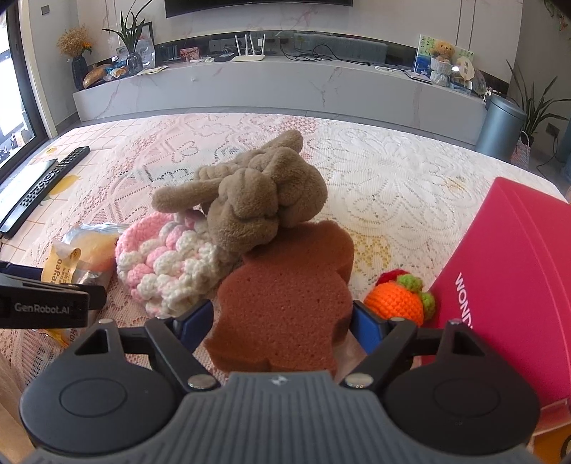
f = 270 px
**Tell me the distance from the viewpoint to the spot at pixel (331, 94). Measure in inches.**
54.5 inches

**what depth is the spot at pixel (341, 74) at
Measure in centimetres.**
127.6 centimetres

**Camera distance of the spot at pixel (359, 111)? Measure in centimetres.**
141.3 centimetres

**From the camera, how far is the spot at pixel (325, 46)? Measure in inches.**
54.2 inches

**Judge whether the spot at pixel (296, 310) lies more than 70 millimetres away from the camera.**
yes

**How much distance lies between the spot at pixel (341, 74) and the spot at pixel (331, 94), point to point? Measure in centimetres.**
14.6 centimetres

